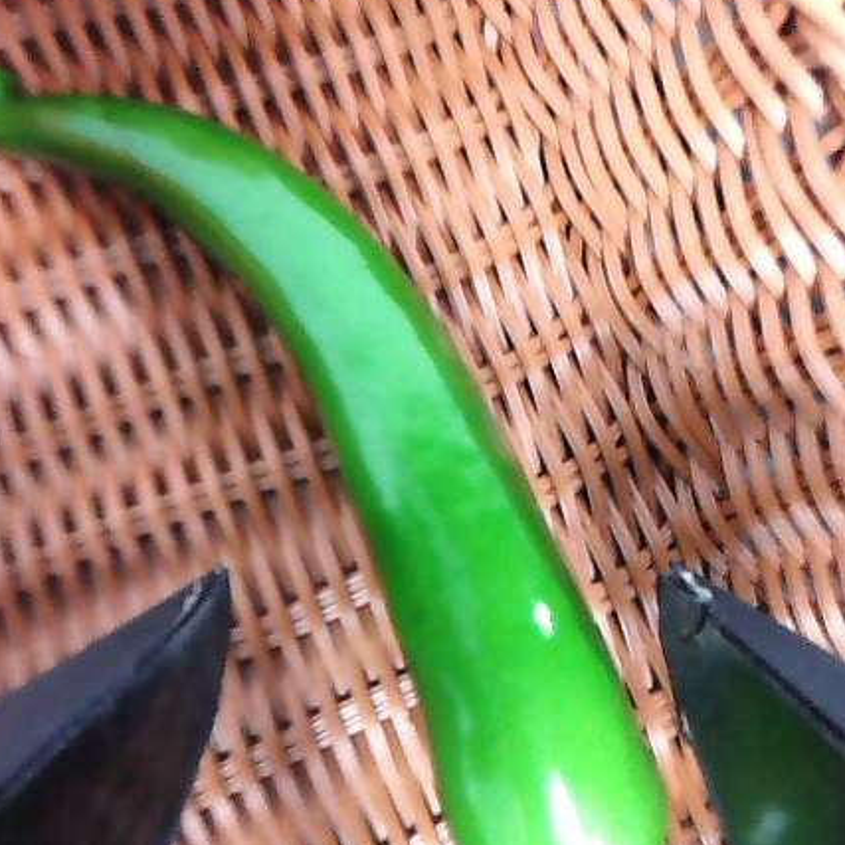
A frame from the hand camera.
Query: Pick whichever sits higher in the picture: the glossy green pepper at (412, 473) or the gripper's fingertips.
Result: In the picture, the glossy green pepper at (412, 473) appears higher than the gripper's fingertips.
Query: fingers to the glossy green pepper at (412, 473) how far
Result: 2.0 centimeters away.
